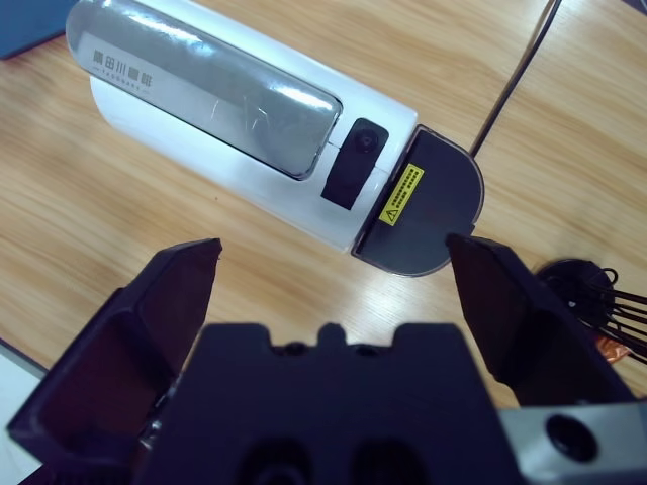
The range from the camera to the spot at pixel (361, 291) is 15.6 inches.
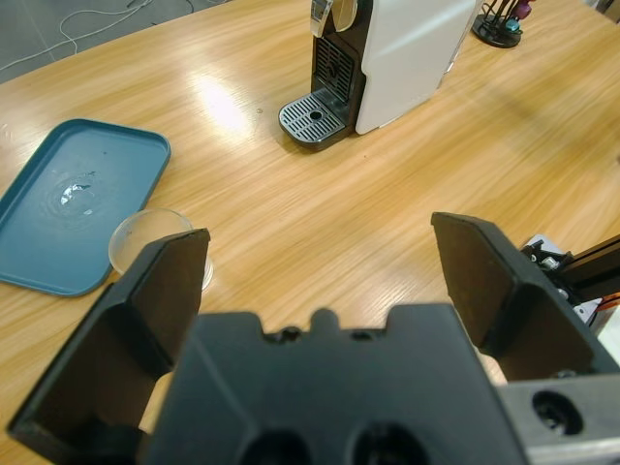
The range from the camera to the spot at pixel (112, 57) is 18.5 inches.
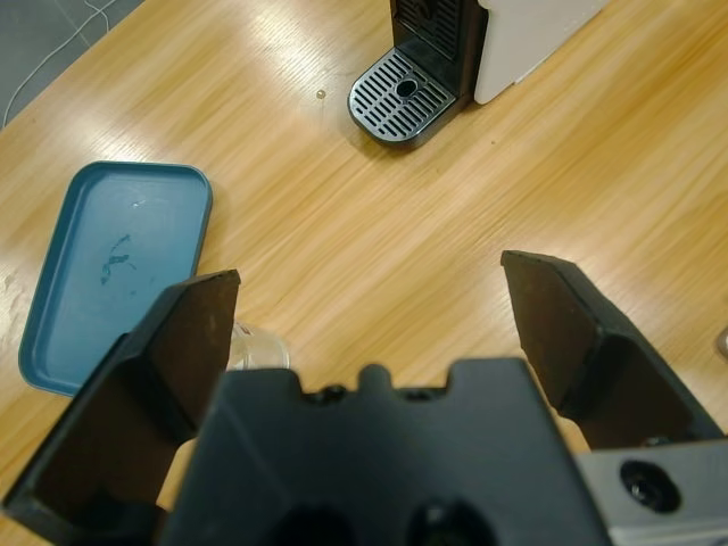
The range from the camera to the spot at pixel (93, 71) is 15.6 inches.
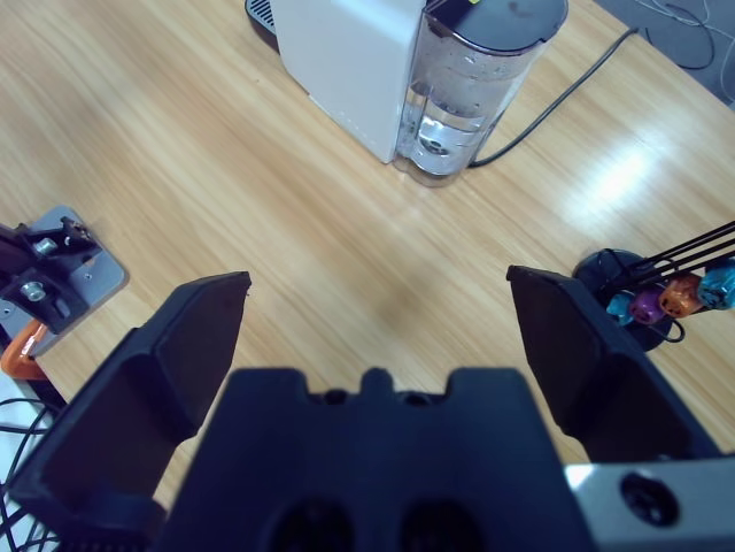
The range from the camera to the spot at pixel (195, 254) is 13.3 inches.
